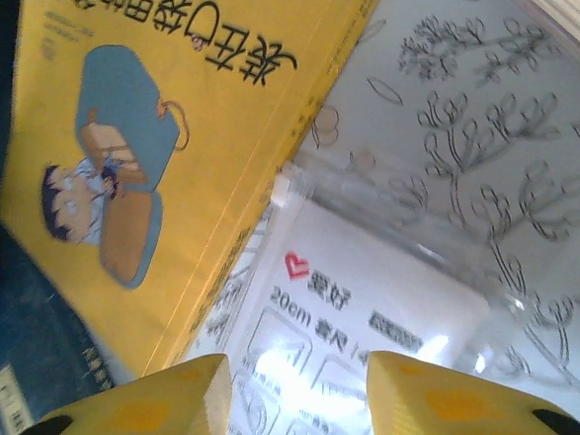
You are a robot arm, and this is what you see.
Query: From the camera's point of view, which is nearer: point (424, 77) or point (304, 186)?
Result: point (424, 77)
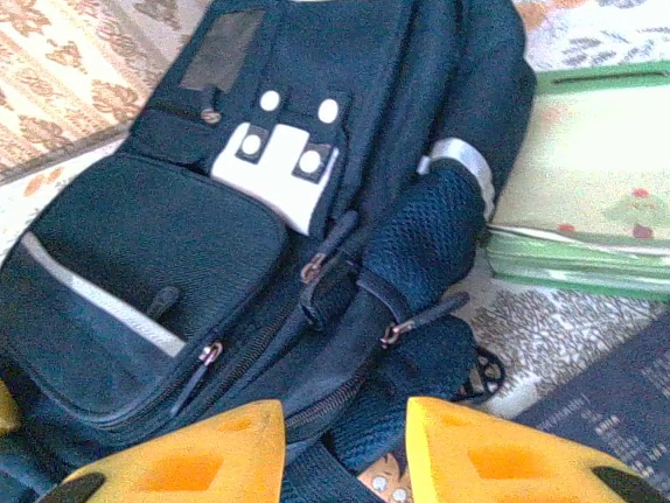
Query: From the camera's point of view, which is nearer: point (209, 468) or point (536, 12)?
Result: point (209, 468)
